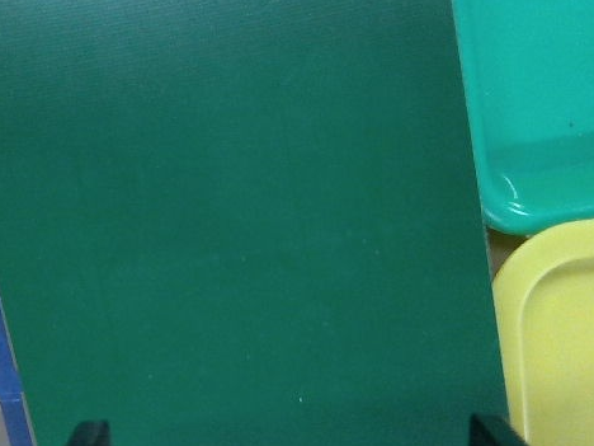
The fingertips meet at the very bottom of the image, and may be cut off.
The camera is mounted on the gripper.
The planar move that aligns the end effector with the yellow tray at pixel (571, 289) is 12.6 cm to the right and 1.9 cm up.
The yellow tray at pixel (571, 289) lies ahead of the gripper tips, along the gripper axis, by 8.9 cm.
